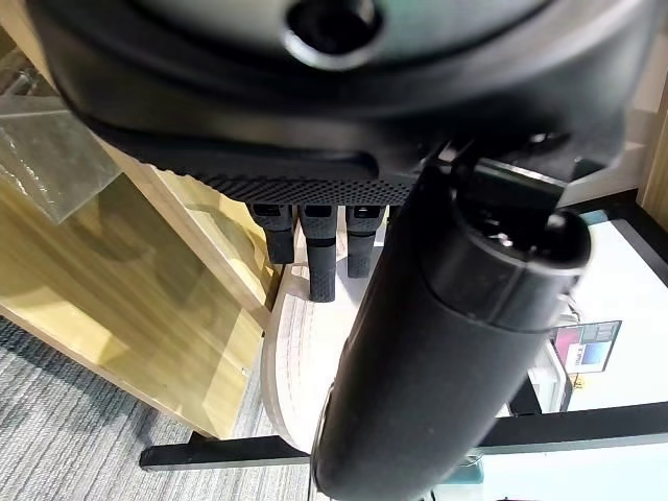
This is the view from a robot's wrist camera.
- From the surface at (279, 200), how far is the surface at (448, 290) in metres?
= 0.07
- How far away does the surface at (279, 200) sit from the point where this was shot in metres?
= 0.10
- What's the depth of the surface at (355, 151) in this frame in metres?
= 0.05
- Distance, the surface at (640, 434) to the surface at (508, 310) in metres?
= 0.29
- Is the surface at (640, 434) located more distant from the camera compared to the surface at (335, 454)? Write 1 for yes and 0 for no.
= 1
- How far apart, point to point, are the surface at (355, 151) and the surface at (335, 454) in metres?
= 0.06
